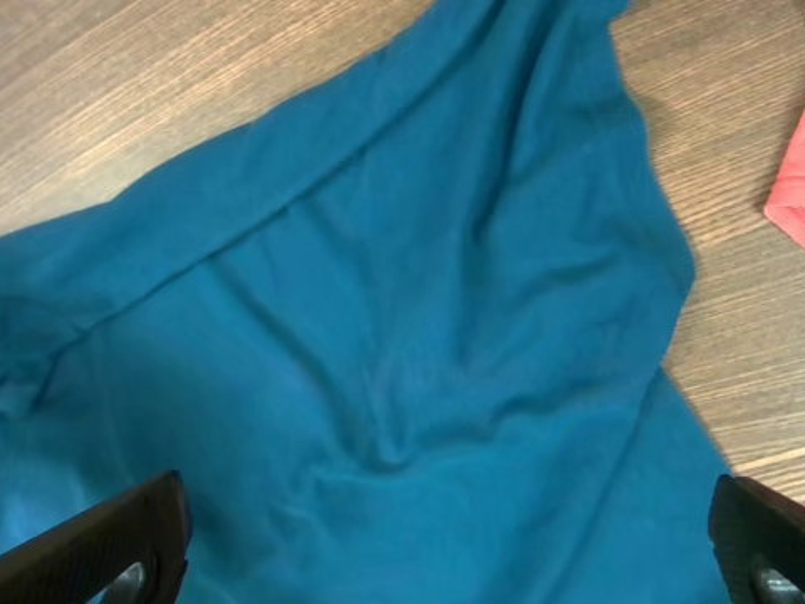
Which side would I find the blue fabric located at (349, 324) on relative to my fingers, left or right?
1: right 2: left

2

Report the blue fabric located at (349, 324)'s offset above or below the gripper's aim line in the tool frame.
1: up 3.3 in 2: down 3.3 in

2

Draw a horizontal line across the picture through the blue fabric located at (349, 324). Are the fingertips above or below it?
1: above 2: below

2

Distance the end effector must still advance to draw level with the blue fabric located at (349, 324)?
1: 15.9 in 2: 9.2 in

2

